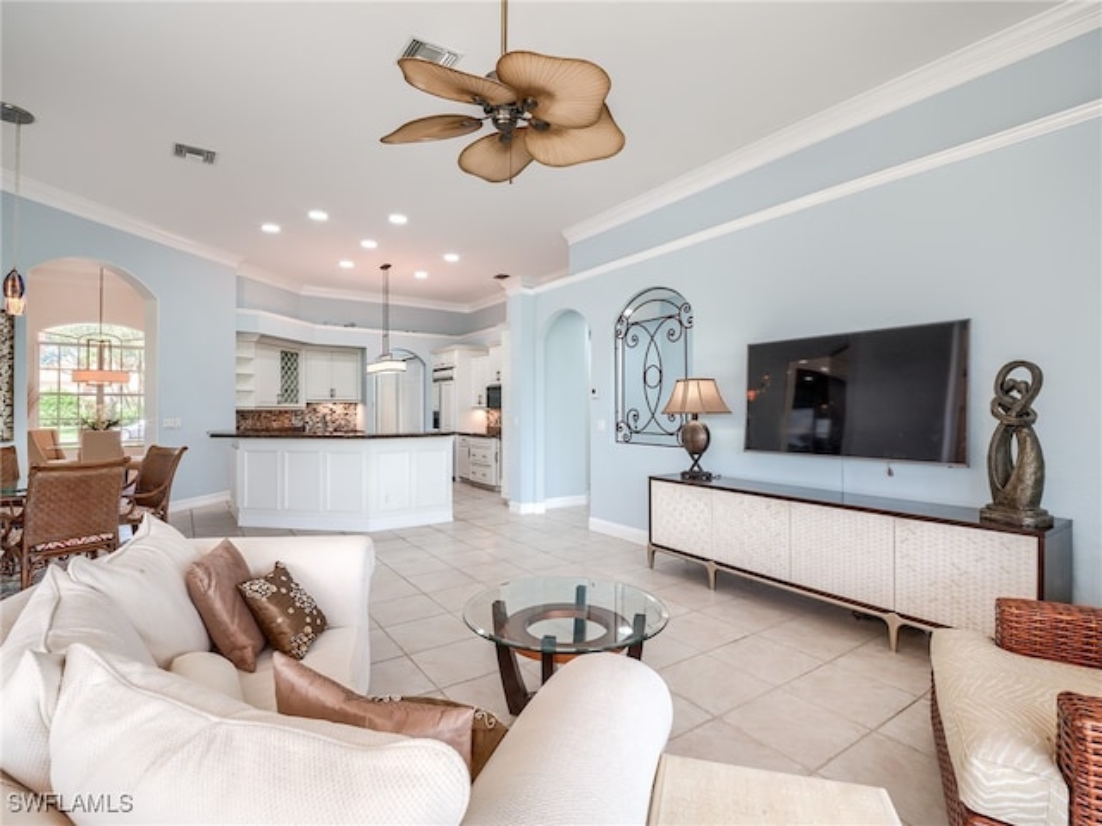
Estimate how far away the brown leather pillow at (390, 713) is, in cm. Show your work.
Edge pixels: (273, 671), (495, 750)
Physical size ≈ 40.0 cm
Apparent size = √((495 − 273)² + (750 − 671)²) = 236 px
Focal length ≈ 540 px
Distance from the camera = focal length × physical size ÷ apparent size = 540 × 40.0 ÷ 236 = 91.5 cm
